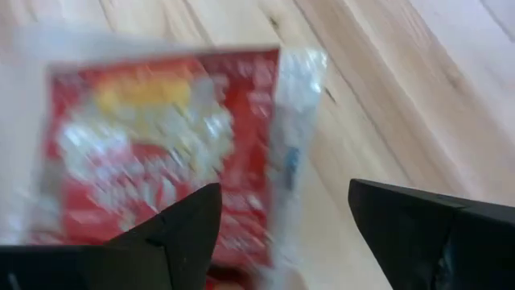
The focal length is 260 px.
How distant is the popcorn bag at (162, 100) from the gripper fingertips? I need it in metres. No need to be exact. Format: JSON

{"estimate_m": 0.09}

